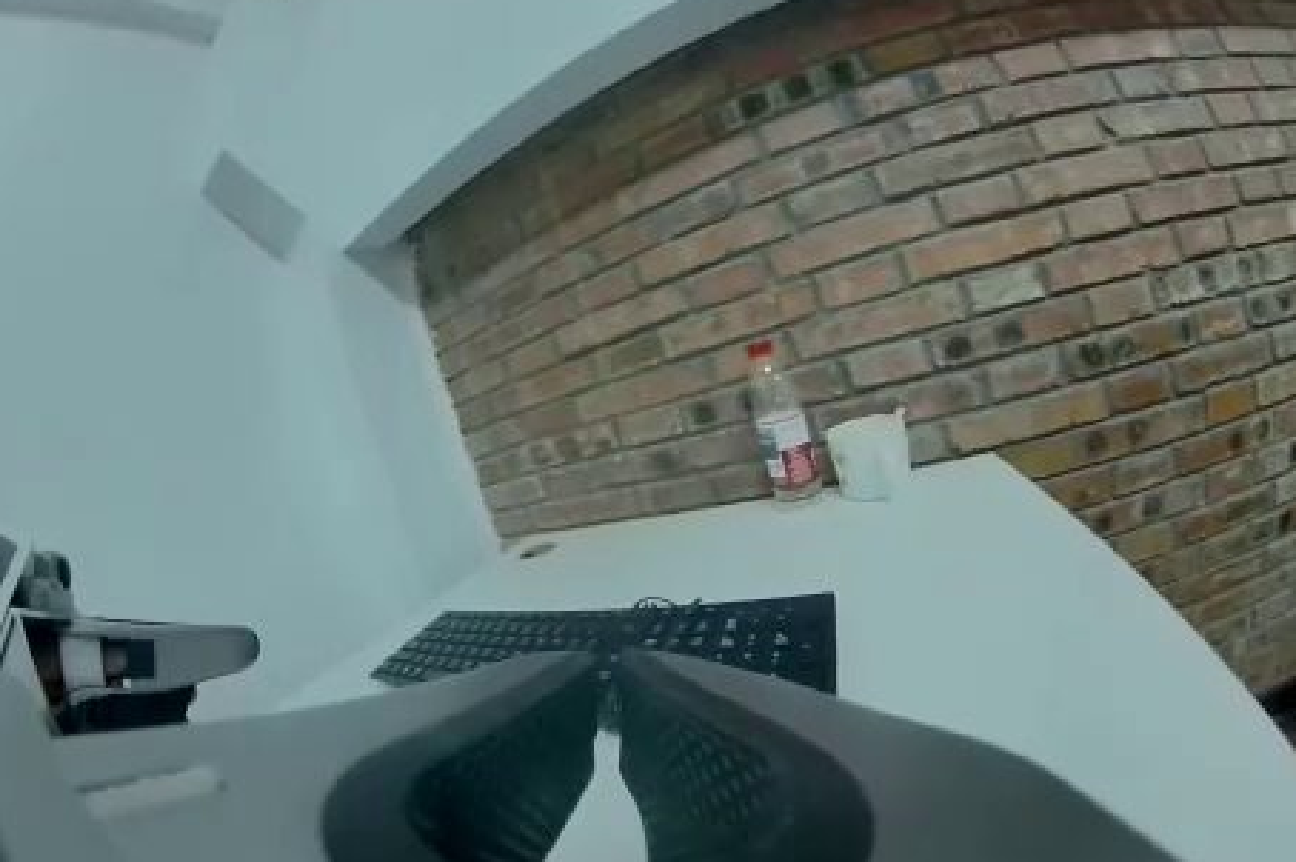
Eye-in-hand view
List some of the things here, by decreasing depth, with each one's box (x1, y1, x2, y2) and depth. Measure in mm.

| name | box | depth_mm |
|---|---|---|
| clear plastic bottle | [745, 340, 822, 502] | 512 |
| white cup | [828, 408, 911, 502] | 469 |
| black keyboard | [371, 594, 836, 694] | 266 |

